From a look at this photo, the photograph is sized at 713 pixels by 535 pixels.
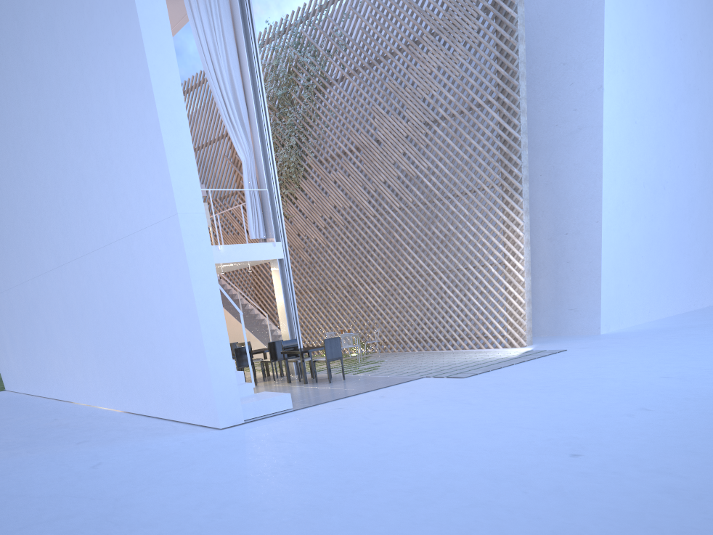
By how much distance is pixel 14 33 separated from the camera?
5.98m

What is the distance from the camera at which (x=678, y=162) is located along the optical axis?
8.45 meters

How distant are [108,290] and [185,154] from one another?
1.72 m

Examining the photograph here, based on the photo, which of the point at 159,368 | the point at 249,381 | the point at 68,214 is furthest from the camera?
the point at 249,381

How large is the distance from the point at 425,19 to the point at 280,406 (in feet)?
15.7

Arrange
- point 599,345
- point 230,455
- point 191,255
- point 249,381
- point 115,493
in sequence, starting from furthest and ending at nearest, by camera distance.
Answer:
point 249,381 > point 599,345 > point 191,255 > point 230,455 > point 115,493

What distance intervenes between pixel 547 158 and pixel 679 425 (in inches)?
212

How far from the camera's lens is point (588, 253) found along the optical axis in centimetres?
737

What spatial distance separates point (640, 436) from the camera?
2679 millimetres

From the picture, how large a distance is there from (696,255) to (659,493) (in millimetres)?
7842

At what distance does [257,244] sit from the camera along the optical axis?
669 cm

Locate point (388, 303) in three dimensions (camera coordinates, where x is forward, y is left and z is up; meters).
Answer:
(8.14, -0.42, -0.45)

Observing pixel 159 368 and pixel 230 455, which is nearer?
pixel 230 455

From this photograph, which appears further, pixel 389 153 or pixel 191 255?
pixel 389 153

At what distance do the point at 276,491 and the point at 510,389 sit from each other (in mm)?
2346

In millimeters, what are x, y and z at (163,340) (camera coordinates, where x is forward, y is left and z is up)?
(4618, 1447, -521)

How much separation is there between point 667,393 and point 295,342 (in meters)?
3.81

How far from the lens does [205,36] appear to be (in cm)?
681

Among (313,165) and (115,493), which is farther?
(313,165)

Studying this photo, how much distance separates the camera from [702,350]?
5.06 meters

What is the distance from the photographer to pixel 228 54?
690 centimetres

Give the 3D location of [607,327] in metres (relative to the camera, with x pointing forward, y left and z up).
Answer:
(7.31, -2.95, -0.67)

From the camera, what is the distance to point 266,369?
23.1 ft
